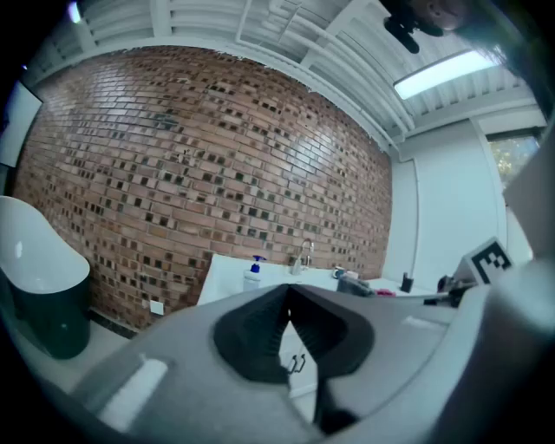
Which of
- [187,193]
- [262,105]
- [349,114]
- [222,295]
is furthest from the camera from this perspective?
[349,114]

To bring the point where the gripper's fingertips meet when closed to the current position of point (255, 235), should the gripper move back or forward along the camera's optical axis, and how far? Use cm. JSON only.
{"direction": "forward", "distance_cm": 65.1}

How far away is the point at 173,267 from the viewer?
571 mm

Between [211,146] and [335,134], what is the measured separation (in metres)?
1.03

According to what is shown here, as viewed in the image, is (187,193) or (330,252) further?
(330,252)

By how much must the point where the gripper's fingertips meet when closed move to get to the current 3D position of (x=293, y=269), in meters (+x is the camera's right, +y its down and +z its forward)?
(0.056, 0.254, 0.680)

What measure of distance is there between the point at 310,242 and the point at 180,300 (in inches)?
35.70

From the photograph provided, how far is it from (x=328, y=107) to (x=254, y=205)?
47.72 inches

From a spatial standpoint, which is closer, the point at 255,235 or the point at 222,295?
the point at 222,295

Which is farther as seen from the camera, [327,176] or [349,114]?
[349,114]

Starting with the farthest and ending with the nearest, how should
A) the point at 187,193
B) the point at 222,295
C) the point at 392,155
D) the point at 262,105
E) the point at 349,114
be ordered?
the point at 392,155 > the point at 349,114 > the point at 262,105 > the point at 187,193 > the point at 222,295

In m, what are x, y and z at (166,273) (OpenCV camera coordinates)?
(-0.651, 0.296, 0.553)

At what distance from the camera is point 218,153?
66.9 cm

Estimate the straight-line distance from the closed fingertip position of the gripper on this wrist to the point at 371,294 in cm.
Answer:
11.1

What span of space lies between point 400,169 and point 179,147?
7.617 ft

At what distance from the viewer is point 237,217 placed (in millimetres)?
719

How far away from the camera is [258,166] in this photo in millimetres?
764

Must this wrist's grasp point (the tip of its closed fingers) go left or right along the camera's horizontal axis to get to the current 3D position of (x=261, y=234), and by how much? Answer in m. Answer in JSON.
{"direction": "left", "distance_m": 0.139}

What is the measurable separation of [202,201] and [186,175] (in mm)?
174

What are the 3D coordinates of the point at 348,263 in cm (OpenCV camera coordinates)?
(58.3, 38.6, 107.6)

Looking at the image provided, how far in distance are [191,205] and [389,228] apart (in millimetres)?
2016

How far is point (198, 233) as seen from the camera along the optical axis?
63.4cm

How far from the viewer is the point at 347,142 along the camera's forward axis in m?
1.09

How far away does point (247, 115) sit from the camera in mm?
724

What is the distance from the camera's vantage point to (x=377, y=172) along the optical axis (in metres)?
1.29

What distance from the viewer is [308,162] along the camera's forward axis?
0.90m

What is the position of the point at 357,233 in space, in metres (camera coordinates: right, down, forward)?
(0.694, 0.124, 1.122)
